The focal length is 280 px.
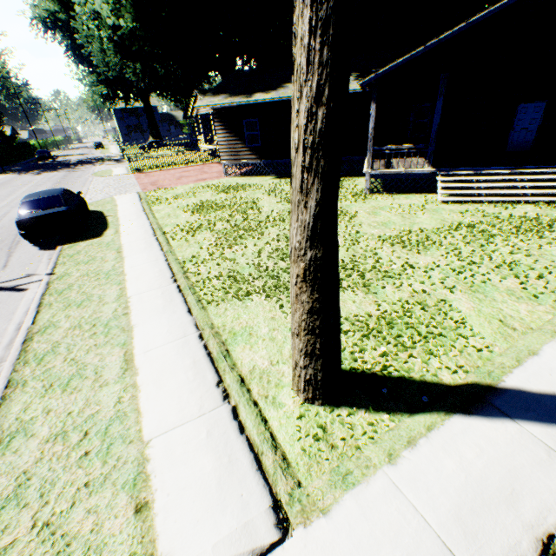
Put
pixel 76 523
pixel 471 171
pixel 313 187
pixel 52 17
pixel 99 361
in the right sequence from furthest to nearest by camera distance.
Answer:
pixel 52 17 > pixel 471 171 > pixel 99 361 > pixel 76 523 > pixel 313 187

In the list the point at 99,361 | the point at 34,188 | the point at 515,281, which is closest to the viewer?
the point at 99,361

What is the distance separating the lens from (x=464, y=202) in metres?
11.2

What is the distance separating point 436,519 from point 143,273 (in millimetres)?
7710

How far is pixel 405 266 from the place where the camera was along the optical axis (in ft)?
23.5

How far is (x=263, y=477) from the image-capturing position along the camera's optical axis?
3.12m

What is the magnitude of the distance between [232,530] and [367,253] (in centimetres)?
684

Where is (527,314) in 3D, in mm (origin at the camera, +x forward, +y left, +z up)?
(5254, -4720, -681)

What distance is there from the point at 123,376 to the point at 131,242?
663cm

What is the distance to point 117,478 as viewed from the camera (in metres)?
3.22

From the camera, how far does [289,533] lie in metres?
2.68

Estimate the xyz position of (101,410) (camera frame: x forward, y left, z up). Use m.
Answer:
(4.02, 2.56, -1.92)

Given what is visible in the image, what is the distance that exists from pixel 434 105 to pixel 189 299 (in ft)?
54.4

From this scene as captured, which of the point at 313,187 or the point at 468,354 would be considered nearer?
the point at 313,187

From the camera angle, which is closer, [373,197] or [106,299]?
[106,299]

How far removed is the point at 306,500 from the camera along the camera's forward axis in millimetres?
2896

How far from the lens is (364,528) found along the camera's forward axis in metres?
2.68

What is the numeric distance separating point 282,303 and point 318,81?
4518mm

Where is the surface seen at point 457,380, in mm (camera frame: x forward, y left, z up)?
(4117, -2657, -1525)

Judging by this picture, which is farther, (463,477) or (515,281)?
(515,281)

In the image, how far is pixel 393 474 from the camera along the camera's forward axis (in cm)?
305

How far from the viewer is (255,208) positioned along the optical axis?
12.7 metres

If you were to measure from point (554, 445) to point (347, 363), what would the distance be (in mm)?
2509
